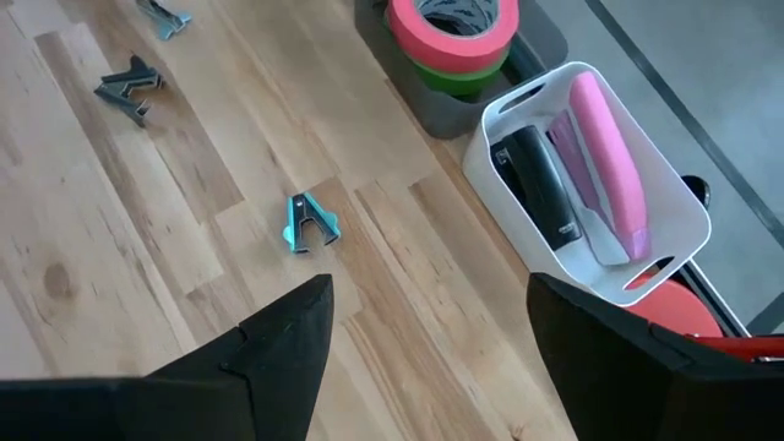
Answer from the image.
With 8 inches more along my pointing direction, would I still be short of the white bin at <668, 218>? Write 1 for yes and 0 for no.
1
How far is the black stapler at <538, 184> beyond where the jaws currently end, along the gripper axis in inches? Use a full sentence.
The gripper's remaining advance to be level with the black stapler at <538, 184> is 10.1 inches.
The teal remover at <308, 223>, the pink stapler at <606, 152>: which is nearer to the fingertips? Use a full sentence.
Out of the teal remover at <308, 223> and the pink stapler at <606, 152>, the TCP is closer to the teal remover.
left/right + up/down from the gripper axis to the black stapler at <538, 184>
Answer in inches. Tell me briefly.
You'd move 4.6 inches to the right and 1.6 inches down.
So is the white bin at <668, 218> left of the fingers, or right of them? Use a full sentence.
Aligning the TCP with the white bin at <668, 218> requires a shift to the right.
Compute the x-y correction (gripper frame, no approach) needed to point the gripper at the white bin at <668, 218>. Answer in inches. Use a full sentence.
It's 9.3 inches to the right and 2.7 inches down in the gripper's frame.
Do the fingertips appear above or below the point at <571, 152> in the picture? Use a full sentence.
In the picture, the fingertips are below the point at <571, 152>.
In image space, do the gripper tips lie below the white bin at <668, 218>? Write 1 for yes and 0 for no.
1.
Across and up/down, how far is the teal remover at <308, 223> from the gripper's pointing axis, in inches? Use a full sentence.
The gripper should go 3.6 inches to the left and 2.8 inches down.
